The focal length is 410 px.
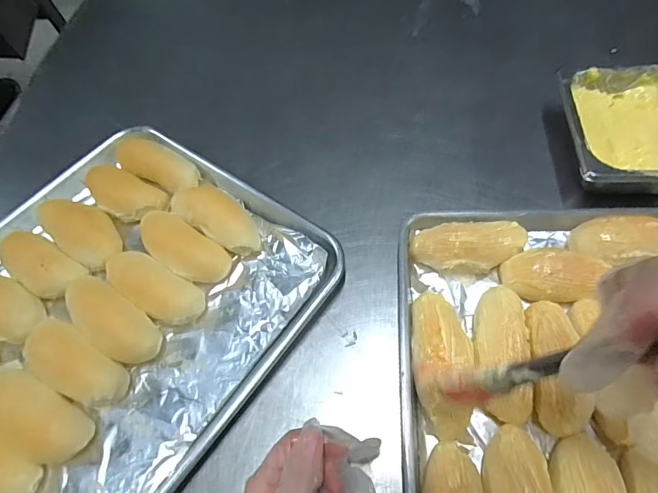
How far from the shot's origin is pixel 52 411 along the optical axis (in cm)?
34.9

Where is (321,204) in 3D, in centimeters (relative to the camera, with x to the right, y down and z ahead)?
(-0.7, -4.6, 45.6)

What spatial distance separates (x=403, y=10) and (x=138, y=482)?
25.75 inches

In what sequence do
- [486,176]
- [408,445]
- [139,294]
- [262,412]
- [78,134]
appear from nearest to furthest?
1. [408,445]
2. [262,412]
3. [139,294]
4. [486,176]
5. [78,134]

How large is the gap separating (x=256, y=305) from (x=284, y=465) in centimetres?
15.6

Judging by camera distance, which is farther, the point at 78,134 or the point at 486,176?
the point at 78,134

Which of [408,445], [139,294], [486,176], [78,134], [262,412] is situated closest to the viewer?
[408,445]

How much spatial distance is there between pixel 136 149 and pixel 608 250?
47.9 centimetres

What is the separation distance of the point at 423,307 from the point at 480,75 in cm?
35.4

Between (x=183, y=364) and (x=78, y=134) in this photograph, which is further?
(x=78, y=134)

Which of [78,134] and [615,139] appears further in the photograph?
[78,134]

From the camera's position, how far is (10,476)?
332 millimetres

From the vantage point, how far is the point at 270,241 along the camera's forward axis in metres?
0.434

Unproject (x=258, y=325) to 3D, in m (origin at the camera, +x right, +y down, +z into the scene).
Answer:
(-0.063, 0.073, 0.388)

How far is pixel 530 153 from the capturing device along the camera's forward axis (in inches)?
18.18

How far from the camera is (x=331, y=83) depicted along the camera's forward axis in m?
0.556

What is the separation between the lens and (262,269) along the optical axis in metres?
0.418

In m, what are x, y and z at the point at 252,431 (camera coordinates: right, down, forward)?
(-0.062, 0.154, 0.351)

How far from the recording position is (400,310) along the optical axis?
36.3cm

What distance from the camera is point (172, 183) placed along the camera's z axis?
18.16 inches

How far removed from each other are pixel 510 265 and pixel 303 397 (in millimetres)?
218

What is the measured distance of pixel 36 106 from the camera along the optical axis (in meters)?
0.573

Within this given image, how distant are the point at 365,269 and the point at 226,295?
0.453 feet
